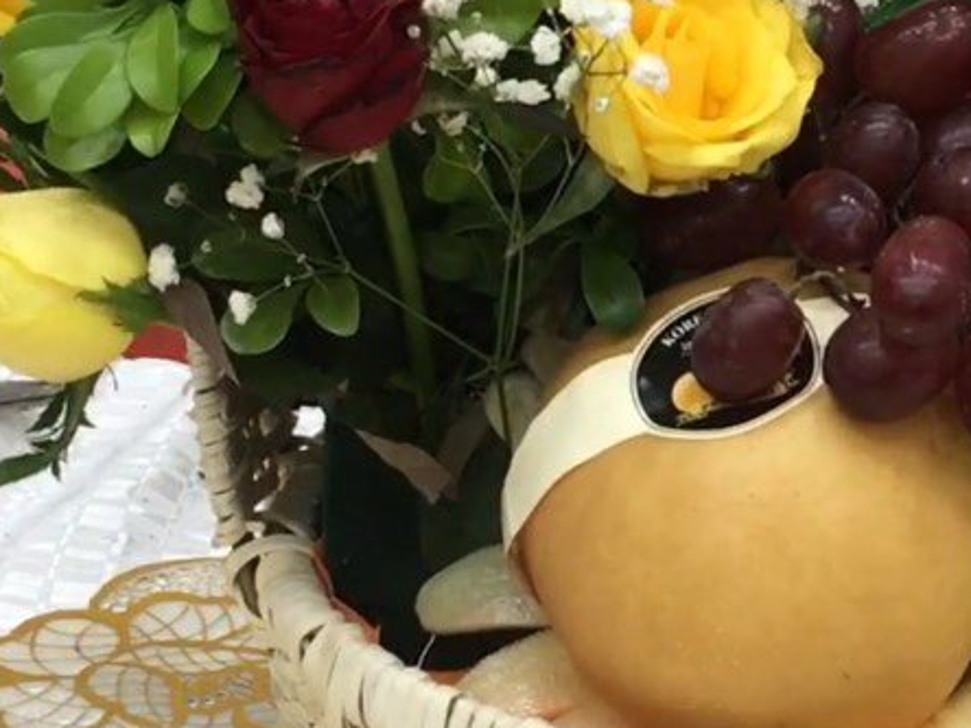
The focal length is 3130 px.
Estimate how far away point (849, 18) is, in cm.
67.9
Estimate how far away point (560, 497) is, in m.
0.64
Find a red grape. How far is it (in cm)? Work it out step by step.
Location: (714, 224)
Edge pixels: (646, 241), (779, 208)
Size in pixels = √((779 - 646)² + (241 - 208)²) = 137 px
Real size ≈ 2.9 cm
Distance = focal length × real size / size in pixels = 3130 × 2.9 / 137 = 66.3 cm
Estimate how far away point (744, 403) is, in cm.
63.2
